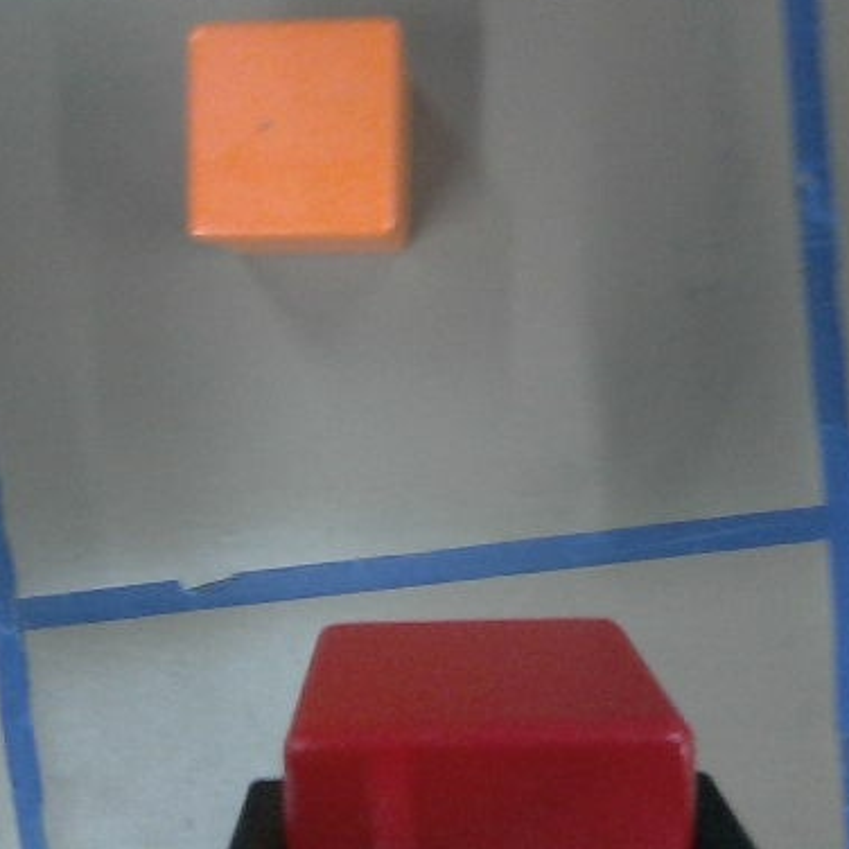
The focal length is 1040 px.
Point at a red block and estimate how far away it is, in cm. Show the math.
Position in the image: (493, 775)
Opposite edges: (287, 807), (692, 807)
Size in the image = 692 − 287 = 405 px
Actual size ≈ 5.0 cm
Depth = focal length × actual size ÷ size in the image = 1040 × 5.0 ÷ 405 = 12.8 cm
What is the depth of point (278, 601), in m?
0.308
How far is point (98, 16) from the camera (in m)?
0.293
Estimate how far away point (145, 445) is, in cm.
30.5
